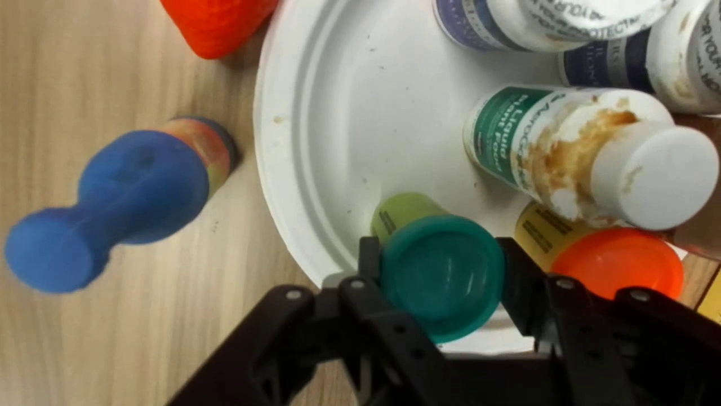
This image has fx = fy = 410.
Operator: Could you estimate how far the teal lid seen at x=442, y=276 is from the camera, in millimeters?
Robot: 153 mm
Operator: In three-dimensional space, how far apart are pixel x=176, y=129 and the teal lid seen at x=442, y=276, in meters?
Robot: 0.107 m
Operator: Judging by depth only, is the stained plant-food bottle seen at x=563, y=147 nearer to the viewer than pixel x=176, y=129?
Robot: Yes
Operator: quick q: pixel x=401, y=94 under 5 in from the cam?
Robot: No
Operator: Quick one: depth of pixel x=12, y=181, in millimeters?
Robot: 181 mm
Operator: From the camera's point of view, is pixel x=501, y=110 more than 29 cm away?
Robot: No
